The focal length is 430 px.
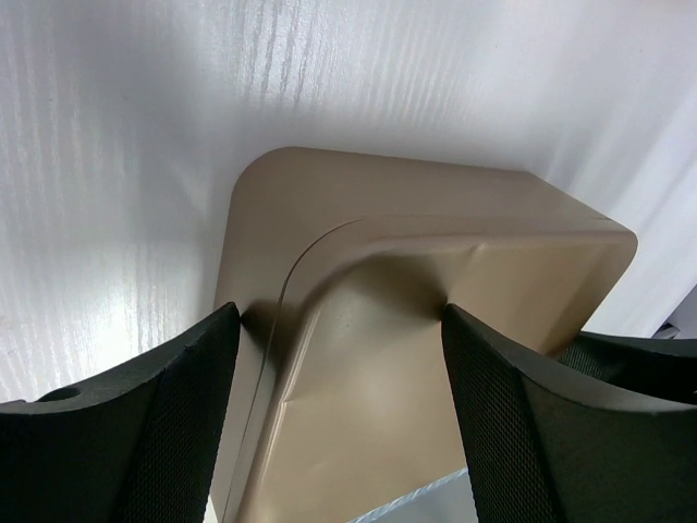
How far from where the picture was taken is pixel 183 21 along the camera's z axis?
0.383 feet

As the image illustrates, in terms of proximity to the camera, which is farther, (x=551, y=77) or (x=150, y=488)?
(x=551, y=77)

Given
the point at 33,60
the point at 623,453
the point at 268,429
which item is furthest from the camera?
the point at 268,429

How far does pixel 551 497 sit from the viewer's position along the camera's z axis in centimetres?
7.4

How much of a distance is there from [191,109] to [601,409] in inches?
5.11

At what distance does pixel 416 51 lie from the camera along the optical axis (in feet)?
0.52

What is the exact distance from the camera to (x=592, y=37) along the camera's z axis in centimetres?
19.8

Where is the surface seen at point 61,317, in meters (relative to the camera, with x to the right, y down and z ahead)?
(-0.102, 0.019, 0.150)

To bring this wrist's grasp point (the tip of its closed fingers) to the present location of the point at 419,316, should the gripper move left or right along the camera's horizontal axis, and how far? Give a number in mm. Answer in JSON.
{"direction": "right", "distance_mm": 27}

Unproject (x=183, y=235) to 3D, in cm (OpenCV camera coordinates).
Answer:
(-6.0, -1.0, 15.5)

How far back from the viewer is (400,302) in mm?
132

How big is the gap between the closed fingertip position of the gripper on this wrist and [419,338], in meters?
0.03

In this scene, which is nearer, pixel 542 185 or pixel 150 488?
pixel 150 488

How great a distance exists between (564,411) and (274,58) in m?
0.12

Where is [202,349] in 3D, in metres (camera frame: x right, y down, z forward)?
(-0.038, 0.022, 0.109)

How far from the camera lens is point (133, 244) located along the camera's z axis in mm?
148

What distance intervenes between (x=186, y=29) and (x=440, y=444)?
214mm

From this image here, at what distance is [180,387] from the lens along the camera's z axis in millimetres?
94

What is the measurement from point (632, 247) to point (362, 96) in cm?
14.8

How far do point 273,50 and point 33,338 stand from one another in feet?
0.42

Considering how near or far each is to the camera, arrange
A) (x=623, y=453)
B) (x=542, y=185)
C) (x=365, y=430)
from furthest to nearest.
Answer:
1. (x=542, y=185)
2. (x=365, y=430)
3. (x=623, y=453)

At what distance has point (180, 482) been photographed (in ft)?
0.31

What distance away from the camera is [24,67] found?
10.6 centimetres

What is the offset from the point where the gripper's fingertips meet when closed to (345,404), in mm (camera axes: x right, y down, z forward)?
(2, 32, 2)

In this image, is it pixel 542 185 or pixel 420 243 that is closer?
pixel 420 243

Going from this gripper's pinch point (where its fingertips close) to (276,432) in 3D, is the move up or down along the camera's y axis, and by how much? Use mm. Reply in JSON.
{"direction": "down", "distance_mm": 37}

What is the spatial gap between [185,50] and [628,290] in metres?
0.47
